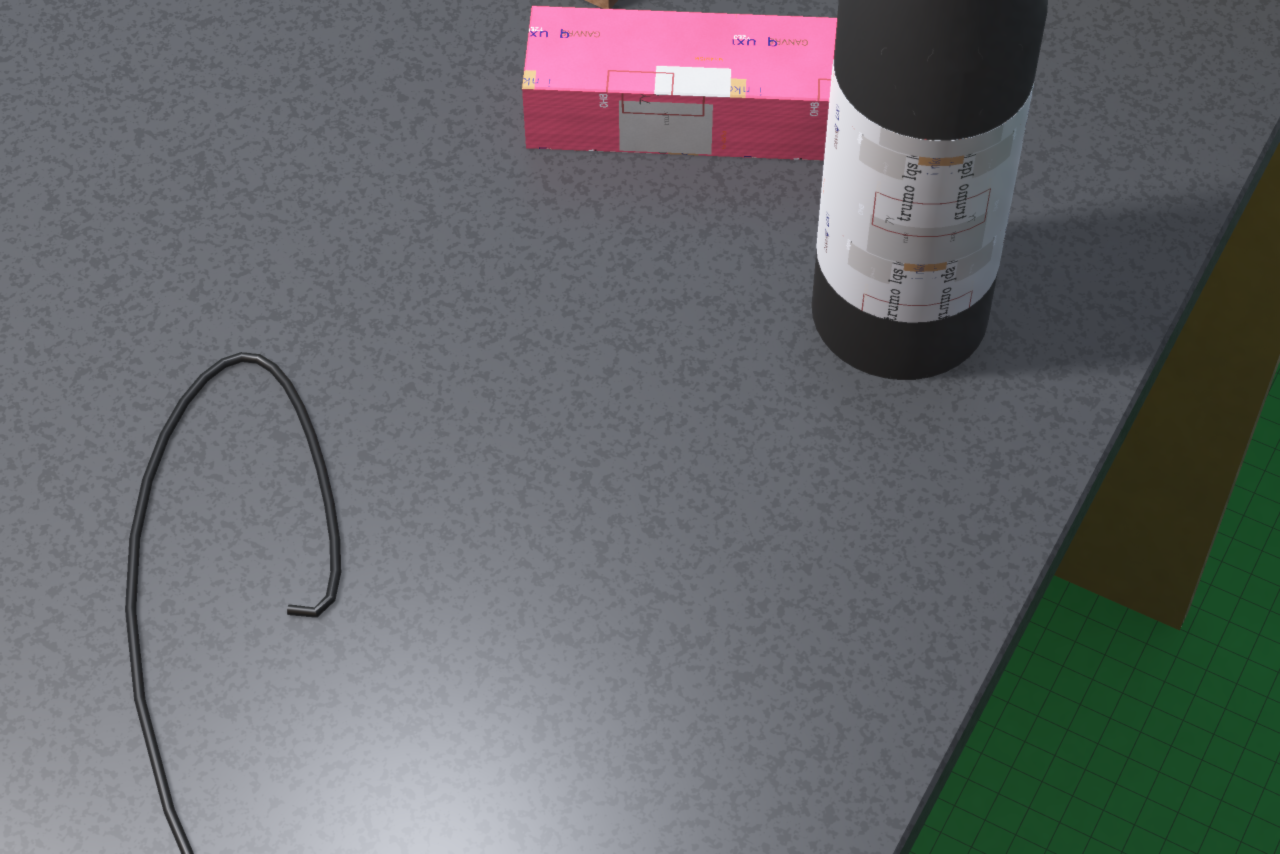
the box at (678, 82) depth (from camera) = 104.0 cm
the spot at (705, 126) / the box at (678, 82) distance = 2.5 cm
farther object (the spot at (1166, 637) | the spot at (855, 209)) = the spot at (1166, 637)
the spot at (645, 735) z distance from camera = 90.2 cm
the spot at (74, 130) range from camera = 107.9 cm
